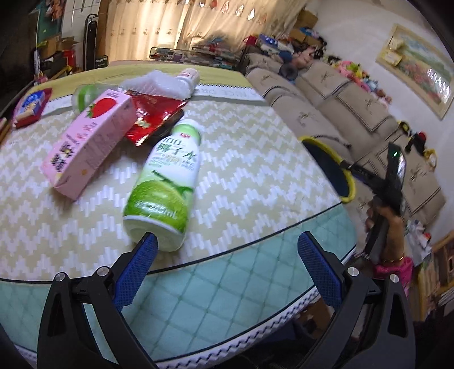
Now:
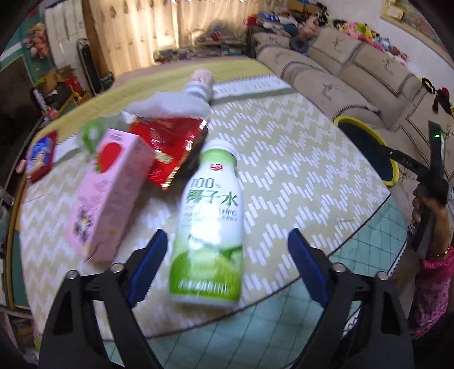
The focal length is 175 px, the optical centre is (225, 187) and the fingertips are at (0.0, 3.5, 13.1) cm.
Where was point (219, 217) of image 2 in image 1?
[179, 164]
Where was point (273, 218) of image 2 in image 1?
[224, 192]
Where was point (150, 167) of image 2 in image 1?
[129, 128]
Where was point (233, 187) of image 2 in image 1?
[195, 150]
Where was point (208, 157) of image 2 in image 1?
[179, 129]
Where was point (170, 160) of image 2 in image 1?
[148, 126]
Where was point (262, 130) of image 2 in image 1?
[229, 127]
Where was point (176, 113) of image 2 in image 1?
[163, 90]
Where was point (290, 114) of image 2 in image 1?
[257, 121]
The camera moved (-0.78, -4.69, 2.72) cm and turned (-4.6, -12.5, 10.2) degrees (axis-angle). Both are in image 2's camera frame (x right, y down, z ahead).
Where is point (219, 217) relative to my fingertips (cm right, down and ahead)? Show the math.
Same point in image 1: (179, 164)
Lens distortion: small
Without the rotation = (179, 164) rotated by (4.6, 12.5, -10.2) degrees = (213, 156)
Shift in y = 156 − 217 = -61 px
Pixels from centre = 156 − 187 = -31 px
Depth = (focal length × move down − pixels from centre × move ahead) ÷ shift = (175 × (-4.69) − (-31) × 2.72) ÷ (-61) = (-820.75 − (-84.32)) ÷ (-61) = -736.43 ÷ (-61) = 12.1 cm
Right of the camera = (x − centre x) × depth ÷ focal length = (219 − 225) × 12.1 ÷ 175 = -0.4 cm
Down from the camera = (y − centre y) × depth ÷ focal length = (217 − 187) × 12.1 ÷ 175 = 2.1 cm
Offset = (right, down, depth) − fingertips = (-0.4, 2.1, 12.1) − (0.0, 3.5, 13.1) = (-0.4, -1.4, -1.0) cm
Would the fingertips close on that exact spot? maybe
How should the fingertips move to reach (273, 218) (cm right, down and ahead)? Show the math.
Same point in image 1: (224, 192)
Lens distortion: small
Without the rotation = (224, 192) rotated by (4.6, 12.5, -10.2) degrees = (262, 175)
Shift in y = 175 − 218 = -43 px
Pixels from centre = 175 − 187 = -12 px
Depth = (focal length × move down − pixels from centre × move ahead) ÷ shift = (175 × (-4.69) − (-12) × 2.72) ÷ (-43) = (-820.75 − (-32.64)) ÷ (-43) = -788.11 ÷ (-43) = 18.3 cm
Right of the camera ≈ 5.3 cm
Down from the camera ≈ 3.4 cm
Offset = (right, down, depth) − fingertips = (5.3, 3.4, 18.3) − (0.0, 3.5, 13.1) = (5.3, -0.1, 5.2) cm
Would the fingertips close on that exact spot? no
